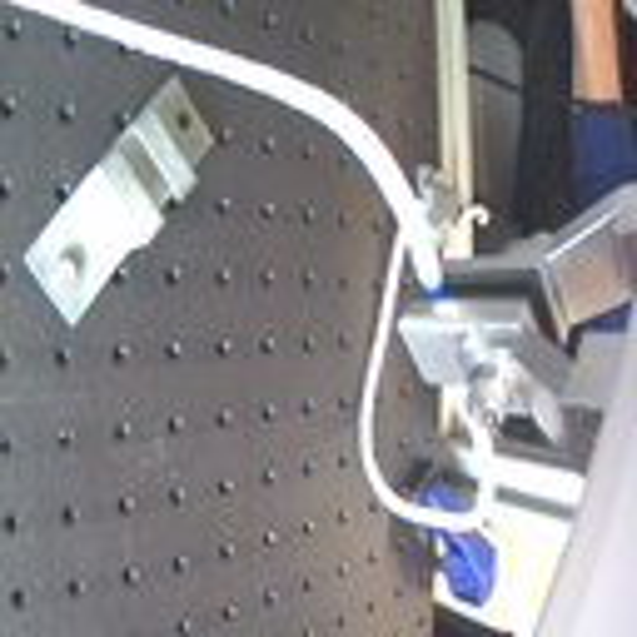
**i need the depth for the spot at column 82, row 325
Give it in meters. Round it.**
I'd say 0.20 meters.

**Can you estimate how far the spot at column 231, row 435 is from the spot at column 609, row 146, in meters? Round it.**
Roughly 0.68 meters.

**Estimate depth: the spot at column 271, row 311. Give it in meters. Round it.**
Its depth is about 0.26 meters.

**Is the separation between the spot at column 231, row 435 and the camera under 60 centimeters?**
Yes

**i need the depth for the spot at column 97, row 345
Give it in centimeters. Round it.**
That's 21 centimeters.

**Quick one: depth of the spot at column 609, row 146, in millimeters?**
It's 679 millimeters away.

